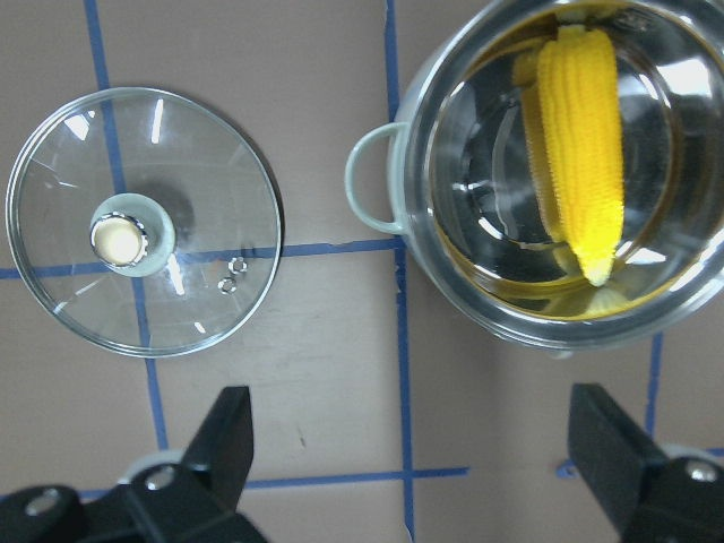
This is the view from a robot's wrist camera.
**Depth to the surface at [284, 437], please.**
Maybe 0.514 metres.

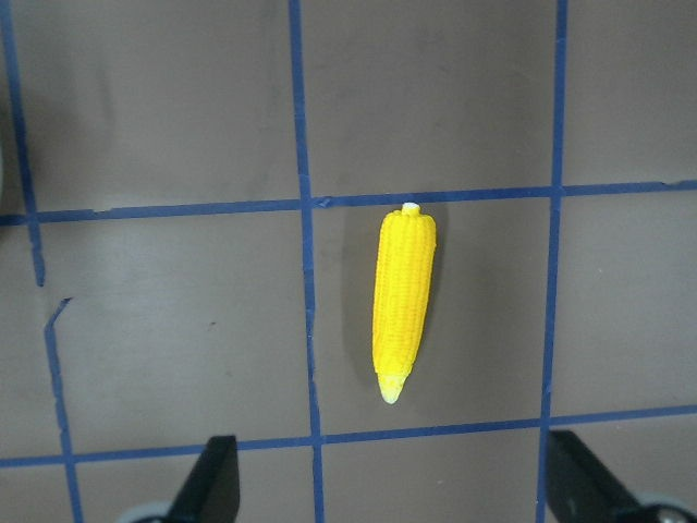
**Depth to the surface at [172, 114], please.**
Maybe 0.443 metres.

